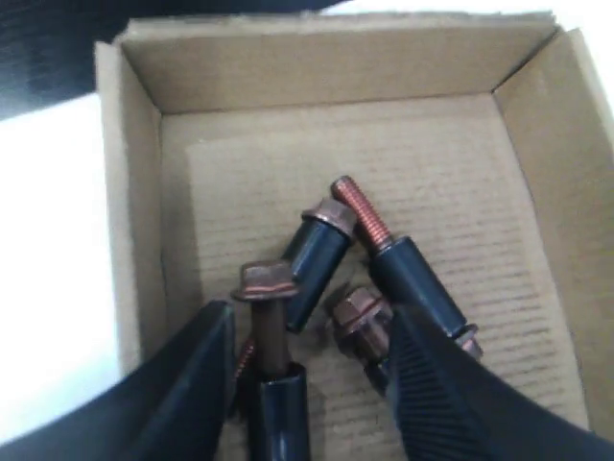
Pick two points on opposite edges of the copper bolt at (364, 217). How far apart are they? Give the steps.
Actual span ≈ 3.1 cm
Edge pixels: (338, 180), (385, 247)
Span in the image = √((385 - 338)² + (247 - 180)²) = 82 px
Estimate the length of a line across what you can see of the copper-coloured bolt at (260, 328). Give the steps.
Actual span ≈ 3.0 cm
Edge pixels: (256, 365), (268, 261)
Span in the image = √((268 - 256)² + (365 - 261)²) = 105 px
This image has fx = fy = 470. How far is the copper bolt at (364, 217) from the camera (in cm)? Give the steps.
Depth = focal length · actual span / span in the image = 470 · 3.1 / 82 = 17.8 cm
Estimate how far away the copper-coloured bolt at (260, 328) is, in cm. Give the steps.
Depth = focal length · actual span / span in the image = 470 · 3.0 / 105 = 13.4 cm
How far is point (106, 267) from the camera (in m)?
0.159
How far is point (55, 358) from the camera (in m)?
0.149
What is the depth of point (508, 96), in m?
0.188
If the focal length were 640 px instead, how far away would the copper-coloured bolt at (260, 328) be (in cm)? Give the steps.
Depth = focal length · actual span / span in the image = 640 · 3.0 / 105 = 18.3 cm
